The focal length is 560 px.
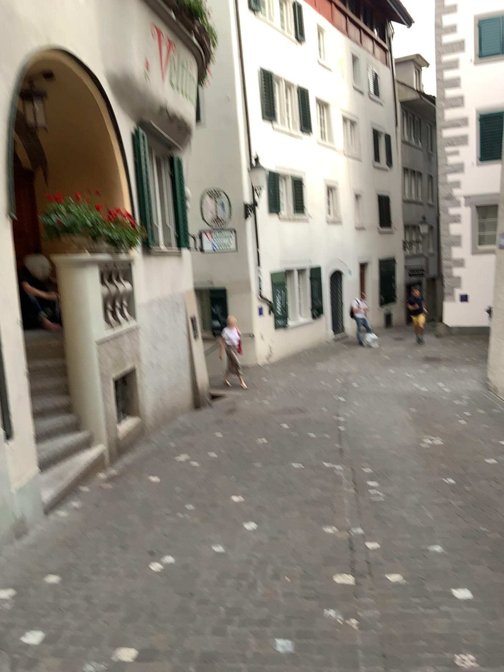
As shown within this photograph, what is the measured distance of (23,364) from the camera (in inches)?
173

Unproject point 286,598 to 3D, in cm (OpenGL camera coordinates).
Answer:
(18, -148, -313)

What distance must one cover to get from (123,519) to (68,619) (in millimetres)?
1474

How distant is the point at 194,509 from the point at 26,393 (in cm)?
162

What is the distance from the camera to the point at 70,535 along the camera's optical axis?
4.08 metres

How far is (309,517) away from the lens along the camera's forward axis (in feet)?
14.3

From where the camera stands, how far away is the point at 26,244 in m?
4.93

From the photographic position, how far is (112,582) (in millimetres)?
3330

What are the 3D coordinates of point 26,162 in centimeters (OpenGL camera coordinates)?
(-193, 146, -477)

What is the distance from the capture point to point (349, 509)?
14.7ft

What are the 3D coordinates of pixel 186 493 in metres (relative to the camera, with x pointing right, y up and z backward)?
(-0.59, -1.42, -5.00)

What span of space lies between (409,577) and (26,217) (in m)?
4.06

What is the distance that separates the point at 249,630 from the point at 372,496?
2187mm

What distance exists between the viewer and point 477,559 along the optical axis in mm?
3490

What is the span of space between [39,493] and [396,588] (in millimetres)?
2888

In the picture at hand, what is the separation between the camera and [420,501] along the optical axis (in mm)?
4543

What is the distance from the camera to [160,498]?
487 cm
